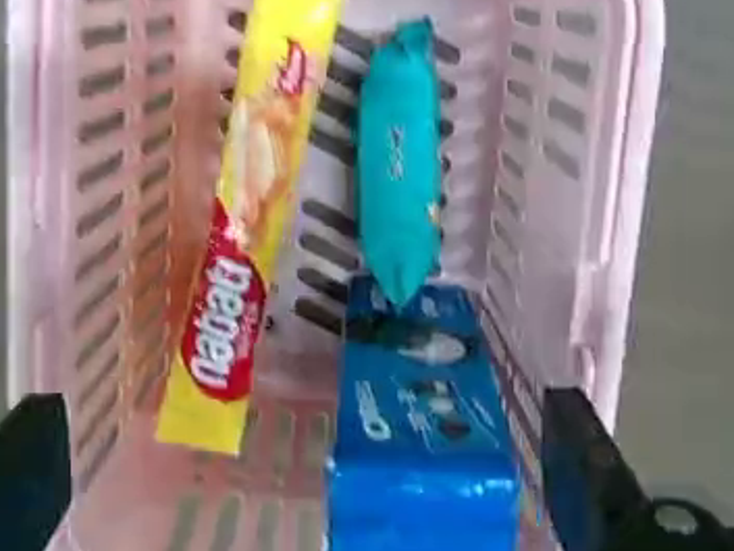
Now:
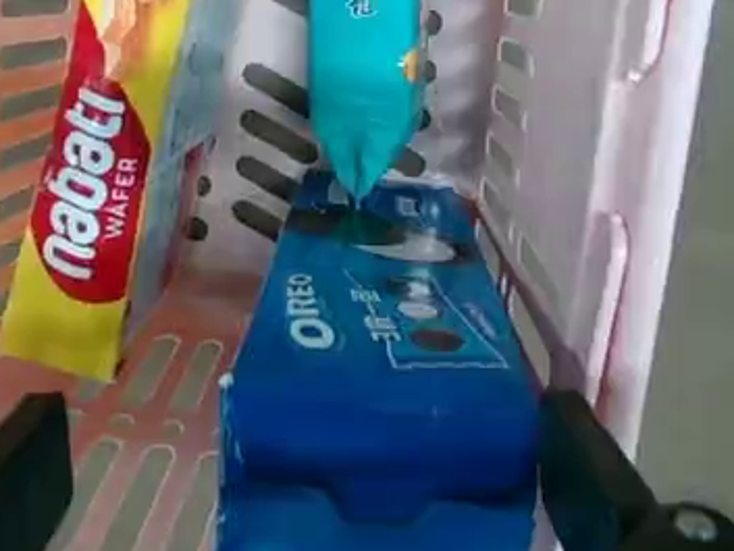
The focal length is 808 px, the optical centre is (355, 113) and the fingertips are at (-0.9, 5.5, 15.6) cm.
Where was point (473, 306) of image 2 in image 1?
[477, 400]
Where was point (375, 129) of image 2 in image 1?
[409, 258]
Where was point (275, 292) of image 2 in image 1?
[349, 396]
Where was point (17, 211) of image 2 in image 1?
[145, 330]
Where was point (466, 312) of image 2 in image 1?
[473, 406]
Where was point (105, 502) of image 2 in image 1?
[241, 540]
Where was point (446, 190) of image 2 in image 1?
[457, 288]
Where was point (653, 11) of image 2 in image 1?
[605, 232]
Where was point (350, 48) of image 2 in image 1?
[390, 201]
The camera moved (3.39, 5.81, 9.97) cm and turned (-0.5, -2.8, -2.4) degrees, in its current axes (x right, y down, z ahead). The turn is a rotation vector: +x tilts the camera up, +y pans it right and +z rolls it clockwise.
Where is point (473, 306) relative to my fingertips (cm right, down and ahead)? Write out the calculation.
In image 1: (477, 400)
Lens distortion: small
Corrected for the turn = (477, 400) rotated by (0.5, 2.8, 2.4) degrees = (505, 400)
Shift in y = 400 − 306 = 94 px
Pixels from centre = 400 − 113 = 287 px
Depth = (focal length × move down − pixels from centre × move ahead) / shift = (808 × 5.81 − 287 × 9.97) / 94 = (4694.48 − 2861.39) / 94 = 1833.09 / 94 = 19.5 cm
Right of the camera = (x − centre x) × depth / focal length = (473 − 355) × 19.5 / 808 = 2.8 cm
Down from the camera = (y − centre y) × depth / focal length = (306 − 113) × 19.5 / 808 = 4.7 cm
From the fingertips = (right, down, depth) − fingertips = (2.8, 4.7, 19.5) − (-0.9, 5.5, 15.6) = (3.7, -0.8, 3.9) cm
Between the fingers? no
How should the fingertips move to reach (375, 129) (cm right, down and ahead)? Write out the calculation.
In image 1: (409, 258)
Lens distortion: small
Corrected for the turn = (409, 258) rotated by (0.5, 2.8, 2.4) degrees = (443, 254)
Shift in y = 254 − 129 = 125 px
Pixels from centre = 254 − 113 = 141 px
Depth = (focal length × move down − pixels from centre × move ahead) / shift = (808 × 5.81 − 141 × 9.97) / 125 = (4694.48 − 1405.77) / 125 = 3288.71 / 125 = 26.3 cm
Right of the camera = (x − centre x) × depth / focal length = (375 − 355) × 26.3 / 808 = 0.7 cm
Down from the camera = (y − centre y) × depth / focal length = (129 − 113) × 26.3 / 808 = 0.5 cm
From the fingertips = (right, down, depth) − fingertips = (0.7, 0.5, 26.3) − (-0.9, 5.5, 15.6) = (1.6, -5.0, 10.7) cm
Between the fingers? no
